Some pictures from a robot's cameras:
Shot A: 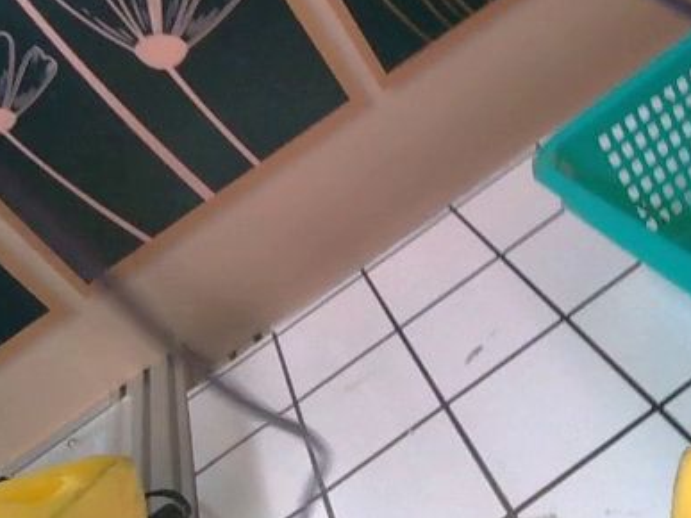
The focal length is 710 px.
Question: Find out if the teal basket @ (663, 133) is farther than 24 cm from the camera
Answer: yes

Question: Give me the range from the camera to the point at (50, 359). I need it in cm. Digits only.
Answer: 71

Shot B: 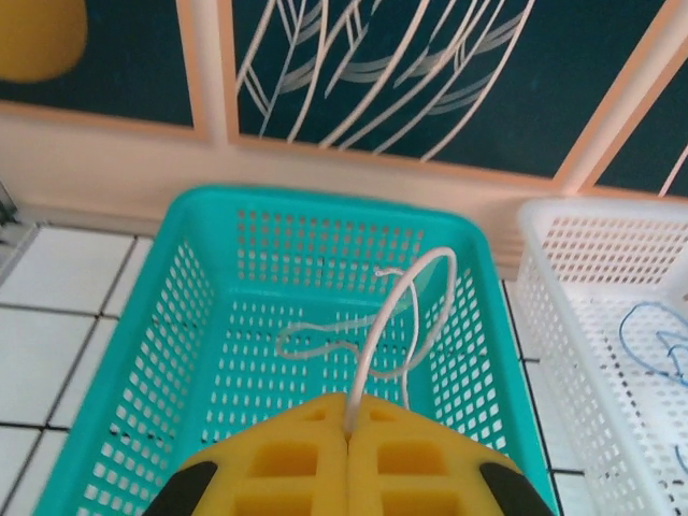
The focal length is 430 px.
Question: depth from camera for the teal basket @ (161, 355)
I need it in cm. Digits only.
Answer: 30

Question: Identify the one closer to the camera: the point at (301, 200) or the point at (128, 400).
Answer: point at (128, 400)

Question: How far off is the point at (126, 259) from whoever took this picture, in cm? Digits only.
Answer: 43

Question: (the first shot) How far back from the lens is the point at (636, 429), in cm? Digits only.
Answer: 38

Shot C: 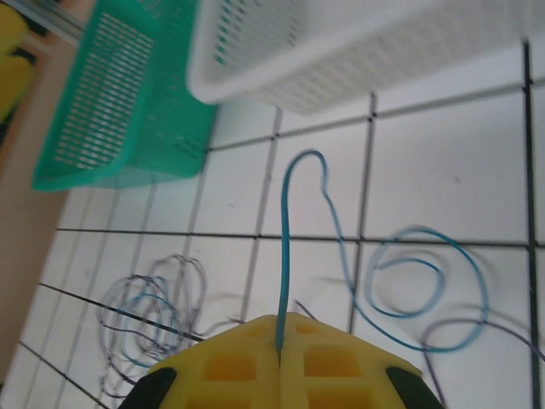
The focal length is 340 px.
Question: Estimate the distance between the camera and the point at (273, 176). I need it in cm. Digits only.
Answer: 32

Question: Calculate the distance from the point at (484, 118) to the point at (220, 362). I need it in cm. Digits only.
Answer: 22

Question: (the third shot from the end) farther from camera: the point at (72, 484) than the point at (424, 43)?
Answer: no

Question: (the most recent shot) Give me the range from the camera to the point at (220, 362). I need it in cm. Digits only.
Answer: 7

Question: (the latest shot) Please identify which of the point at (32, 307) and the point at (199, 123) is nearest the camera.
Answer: point at (199, 123)

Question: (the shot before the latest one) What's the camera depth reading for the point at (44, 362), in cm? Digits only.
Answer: 35

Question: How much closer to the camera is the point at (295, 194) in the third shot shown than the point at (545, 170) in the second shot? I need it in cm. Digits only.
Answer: 12

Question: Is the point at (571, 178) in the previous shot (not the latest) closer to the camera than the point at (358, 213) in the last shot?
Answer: no

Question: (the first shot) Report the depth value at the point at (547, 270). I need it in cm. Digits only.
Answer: 51

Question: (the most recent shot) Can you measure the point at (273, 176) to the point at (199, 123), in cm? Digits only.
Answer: 12

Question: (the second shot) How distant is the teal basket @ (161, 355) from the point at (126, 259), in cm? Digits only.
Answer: 17

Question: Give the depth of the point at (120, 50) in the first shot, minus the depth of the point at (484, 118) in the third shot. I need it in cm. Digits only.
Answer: 39

